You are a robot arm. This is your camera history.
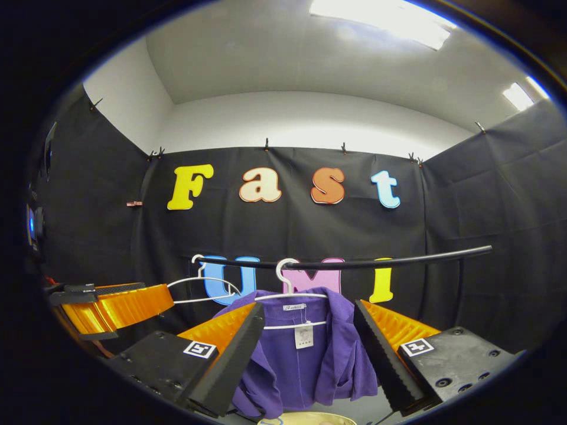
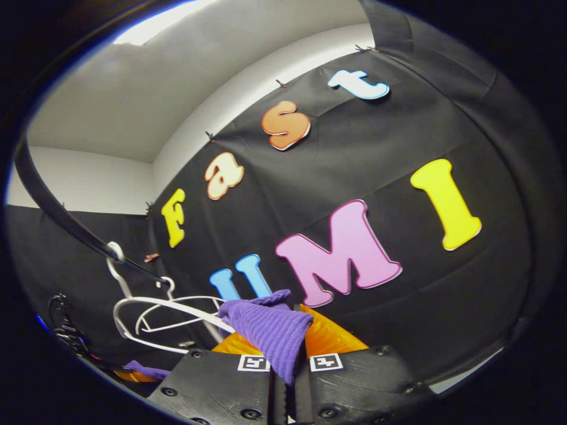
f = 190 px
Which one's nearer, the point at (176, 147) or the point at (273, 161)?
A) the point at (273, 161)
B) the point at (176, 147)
A
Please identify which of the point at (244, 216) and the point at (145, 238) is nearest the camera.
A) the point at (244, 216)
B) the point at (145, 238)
A
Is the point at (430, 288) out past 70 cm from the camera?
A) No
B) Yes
A
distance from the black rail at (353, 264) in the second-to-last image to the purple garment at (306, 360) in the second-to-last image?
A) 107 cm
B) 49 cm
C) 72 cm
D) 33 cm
D
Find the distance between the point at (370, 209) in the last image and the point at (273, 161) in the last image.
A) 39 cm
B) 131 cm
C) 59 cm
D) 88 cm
A
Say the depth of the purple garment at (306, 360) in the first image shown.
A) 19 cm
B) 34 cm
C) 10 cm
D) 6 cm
B
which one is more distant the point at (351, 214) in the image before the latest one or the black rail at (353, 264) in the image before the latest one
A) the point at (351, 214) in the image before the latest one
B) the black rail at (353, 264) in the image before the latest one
A
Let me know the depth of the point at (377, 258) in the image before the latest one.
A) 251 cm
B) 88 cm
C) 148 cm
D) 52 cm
B
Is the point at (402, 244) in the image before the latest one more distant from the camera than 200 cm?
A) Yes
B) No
B
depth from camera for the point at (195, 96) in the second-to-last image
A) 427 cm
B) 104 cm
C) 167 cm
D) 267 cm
C
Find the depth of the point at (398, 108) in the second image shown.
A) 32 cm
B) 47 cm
B
